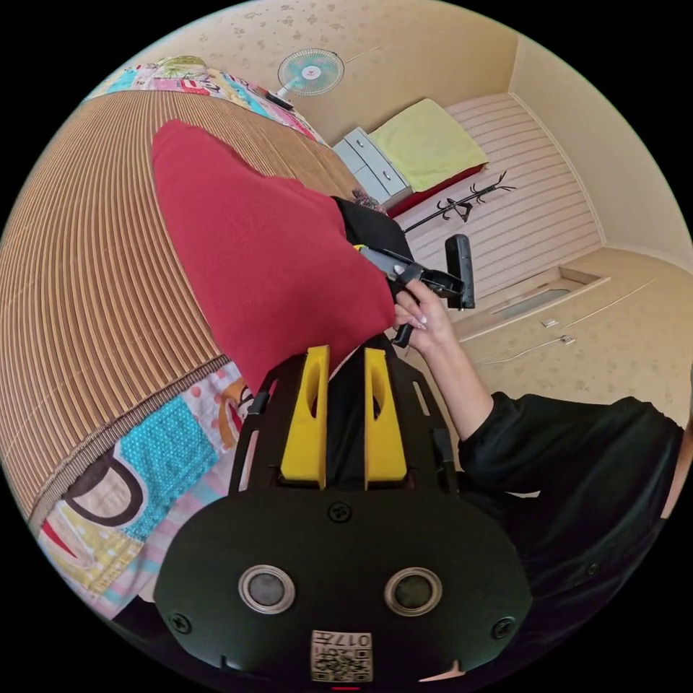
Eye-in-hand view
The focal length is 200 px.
How far is pixel [454, 230] from where the picture was taken? Roughly is fine.
about 2.2 m
How far are pixel [521, 255] and pixel [510, 279] from each other? Roughly is fine.
about 0.4 m
Is pixel [492, 271] nearer to the camera than pixel [367, 214], or the other way round?
pixel [367, 214]
